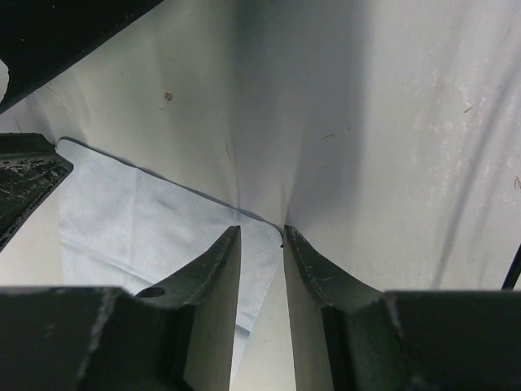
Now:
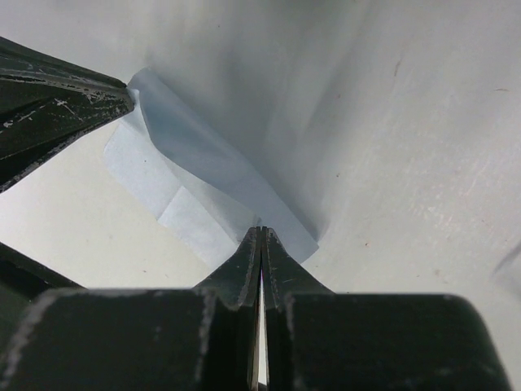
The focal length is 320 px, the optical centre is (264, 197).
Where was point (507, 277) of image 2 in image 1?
hidden
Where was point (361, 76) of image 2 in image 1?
[207, 168]
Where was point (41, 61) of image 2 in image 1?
moved
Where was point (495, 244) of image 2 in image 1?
[414, 280]
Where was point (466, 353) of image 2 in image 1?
on the gripper
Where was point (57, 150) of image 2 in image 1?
moved
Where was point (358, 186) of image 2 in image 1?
[259, 264]
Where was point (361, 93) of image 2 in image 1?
[215, 182]
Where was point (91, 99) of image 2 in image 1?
moved
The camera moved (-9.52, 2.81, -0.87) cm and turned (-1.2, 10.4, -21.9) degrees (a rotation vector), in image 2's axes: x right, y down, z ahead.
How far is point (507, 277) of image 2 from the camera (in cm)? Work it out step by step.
Same point in image 1: hidden, so can't triangulate
Estimated depth: about 16.4 cm
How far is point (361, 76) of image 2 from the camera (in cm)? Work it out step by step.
Same point in image 1: (207, 168)
Lens distortion: small
Without the rotation = (207, 168) rotated by (1.2, -10.4, 21.9) degrees = (163, 128)
Disparity in x = 163 - 361 = -198 px
Pixels from centre = 163 - 264 = -101 px
Depth = (focal length * move right - pixels from centre * move ahead) / disparity = (320 * (-9.52) - (-101) * (-0.87)) / (-198) = (-3046.4 - 87.87) / (-198) = -3134.27 / (-198) = 15.8 cm
